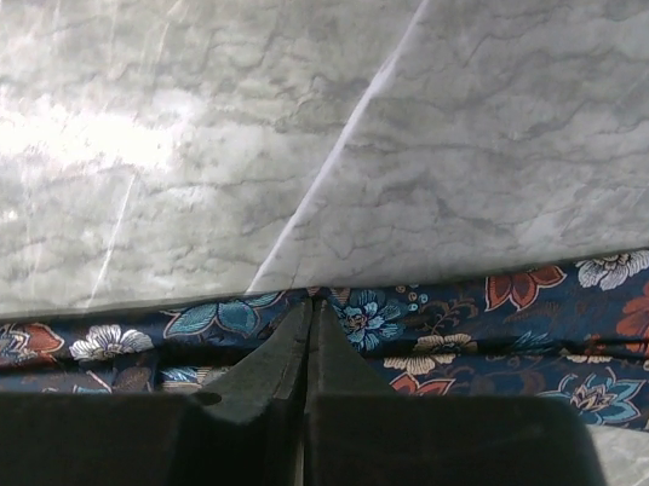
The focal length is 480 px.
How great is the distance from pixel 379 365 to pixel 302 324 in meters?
0.045

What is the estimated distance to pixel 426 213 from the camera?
0.139m

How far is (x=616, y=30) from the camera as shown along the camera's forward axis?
0.118 m

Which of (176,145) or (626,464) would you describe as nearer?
(176,145)

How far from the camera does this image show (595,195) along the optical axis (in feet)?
0.468

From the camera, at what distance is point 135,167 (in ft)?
0.400

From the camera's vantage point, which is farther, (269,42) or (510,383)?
(510,383)

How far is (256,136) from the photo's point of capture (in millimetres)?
121

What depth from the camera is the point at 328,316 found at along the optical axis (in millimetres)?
129

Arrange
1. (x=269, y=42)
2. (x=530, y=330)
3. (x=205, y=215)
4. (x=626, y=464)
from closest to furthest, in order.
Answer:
(x=269, y=42)
(x=205, y=215)
(x=530, y=330)
(x=626, y=464)

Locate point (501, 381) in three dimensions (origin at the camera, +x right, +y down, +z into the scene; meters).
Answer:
(0.061, 0.048, 0.162)

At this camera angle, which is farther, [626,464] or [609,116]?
[626,464]

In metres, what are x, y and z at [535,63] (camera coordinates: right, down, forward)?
(0.054, -0.046, 0.120)

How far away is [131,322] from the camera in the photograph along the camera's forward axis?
14.2cm

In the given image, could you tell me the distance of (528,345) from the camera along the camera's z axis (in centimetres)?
16.3

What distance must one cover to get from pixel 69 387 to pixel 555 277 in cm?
15.5

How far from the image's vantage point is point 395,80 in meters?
0.118

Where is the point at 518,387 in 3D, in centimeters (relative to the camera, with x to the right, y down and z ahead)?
(6.8, 5.1, 16.4)

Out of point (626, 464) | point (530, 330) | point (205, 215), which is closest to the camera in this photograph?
point (205, 215)

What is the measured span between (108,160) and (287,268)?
5.7 cm

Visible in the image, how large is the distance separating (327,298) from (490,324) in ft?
0.183

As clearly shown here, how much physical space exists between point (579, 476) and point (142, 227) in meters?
0.122

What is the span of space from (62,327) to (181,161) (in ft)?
0.211
